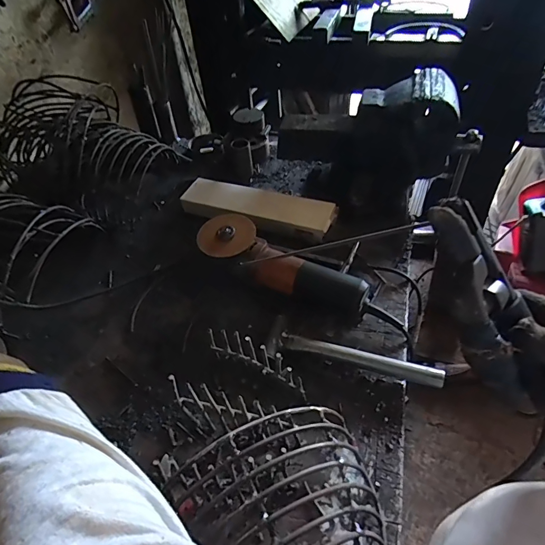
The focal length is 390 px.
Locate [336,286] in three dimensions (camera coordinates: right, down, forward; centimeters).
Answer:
(9.6, 2.1, 58.7)

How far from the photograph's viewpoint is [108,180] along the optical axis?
2.584 feet

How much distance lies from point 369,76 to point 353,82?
7.4 cm

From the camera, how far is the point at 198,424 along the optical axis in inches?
20.17

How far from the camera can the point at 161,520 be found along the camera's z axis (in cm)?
27.0

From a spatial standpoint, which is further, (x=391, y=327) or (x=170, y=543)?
(x=391, y=327)

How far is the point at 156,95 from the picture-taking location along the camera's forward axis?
949mm

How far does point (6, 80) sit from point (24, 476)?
98.7 cm

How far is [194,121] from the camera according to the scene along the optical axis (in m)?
1.796

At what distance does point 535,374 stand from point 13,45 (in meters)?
1.183

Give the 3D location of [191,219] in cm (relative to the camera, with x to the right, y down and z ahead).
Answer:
(-16.7, -10.9, 81.0)

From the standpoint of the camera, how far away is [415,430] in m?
1.352

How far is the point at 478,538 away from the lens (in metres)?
0.311

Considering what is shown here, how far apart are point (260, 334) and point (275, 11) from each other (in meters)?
1.148

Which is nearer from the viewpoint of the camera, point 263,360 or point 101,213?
point 263,360

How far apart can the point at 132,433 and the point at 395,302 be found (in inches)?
16.85

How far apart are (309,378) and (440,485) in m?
0.995

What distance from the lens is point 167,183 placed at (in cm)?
92.6

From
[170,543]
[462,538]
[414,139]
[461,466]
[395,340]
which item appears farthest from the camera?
[461,466]

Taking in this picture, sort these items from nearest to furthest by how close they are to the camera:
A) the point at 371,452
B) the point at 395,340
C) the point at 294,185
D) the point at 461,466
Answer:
1. the point at 371,452
2. the point at 395,340
3. the point at 294,185
4. the point at 461,466

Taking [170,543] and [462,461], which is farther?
[462,461]

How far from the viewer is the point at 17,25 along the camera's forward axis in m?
0.919

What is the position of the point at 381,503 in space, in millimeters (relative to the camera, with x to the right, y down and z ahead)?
(119, 251, 428)
